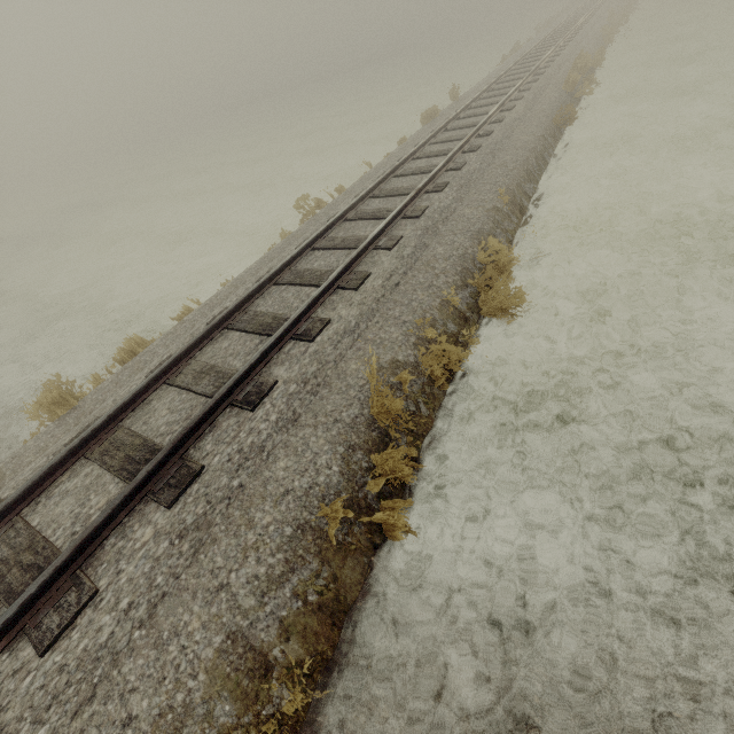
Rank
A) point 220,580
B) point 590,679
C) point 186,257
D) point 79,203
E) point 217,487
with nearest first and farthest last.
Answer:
point 590,679, point 220,580, point 217,487, point 186,257, point 79,203

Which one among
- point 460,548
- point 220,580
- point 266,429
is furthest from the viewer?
point 266,429

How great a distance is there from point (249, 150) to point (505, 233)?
28.0m

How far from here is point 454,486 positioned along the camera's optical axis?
4.32 meters

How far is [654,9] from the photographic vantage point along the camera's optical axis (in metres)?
28.8

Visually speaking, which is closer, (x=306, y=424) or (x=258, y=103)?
(x=306, y=424)

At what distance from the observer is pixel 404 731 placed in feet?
9.43

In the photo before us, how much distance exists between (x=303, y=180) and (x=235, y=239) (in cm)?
667

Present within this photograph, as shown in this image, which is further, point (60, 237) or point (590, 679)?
point (60, 237)

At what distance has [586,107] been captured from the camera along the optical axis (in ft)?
47.1

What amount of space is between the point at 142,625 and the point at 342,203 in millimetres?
9800

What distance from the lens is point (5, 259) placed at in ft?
65.5

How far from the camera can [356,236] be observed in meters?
7.96

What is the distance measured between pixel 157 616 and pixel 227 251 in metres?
11.8

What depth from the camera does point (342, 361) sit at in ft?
17.3

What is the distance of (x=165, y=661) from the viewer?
3014mm

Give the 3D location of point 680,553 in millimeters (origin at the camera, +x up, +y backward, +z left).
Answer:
(-1694, -3336, -2851)

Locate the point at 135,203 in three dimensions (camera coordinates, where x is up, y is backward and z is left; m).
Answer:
(10.30, -23.12, 14.56)

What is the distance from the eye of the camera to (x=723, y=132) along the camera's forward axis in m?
10.3

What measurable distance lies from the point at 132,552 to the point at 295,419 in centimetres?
211
